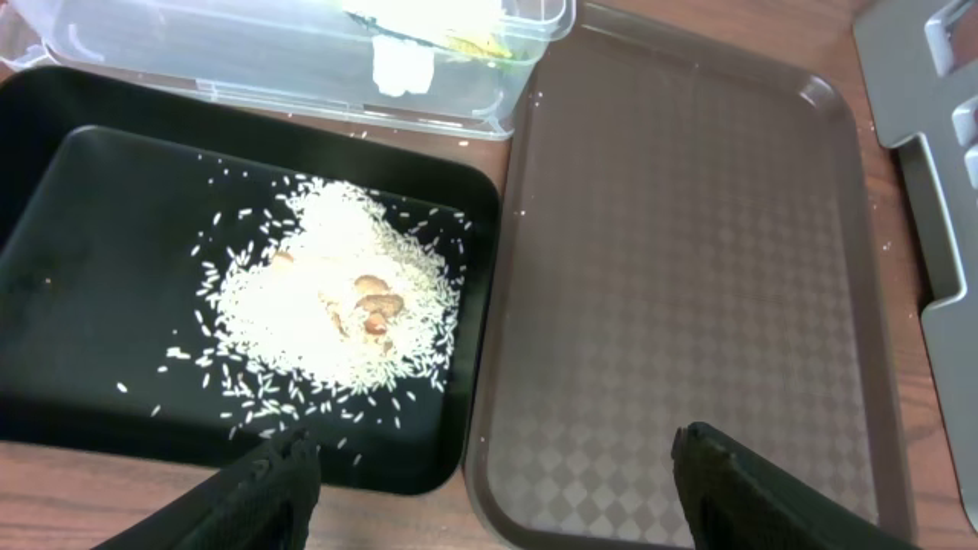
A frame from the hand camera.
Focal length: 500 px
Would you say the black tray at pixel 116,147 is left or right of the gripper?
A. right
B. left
B. left
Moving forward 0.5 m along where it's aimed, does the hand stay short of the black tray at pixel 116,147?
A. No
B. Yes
A. No
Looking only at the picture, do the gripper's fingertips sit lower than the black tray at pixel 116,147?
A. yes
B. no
A. yes
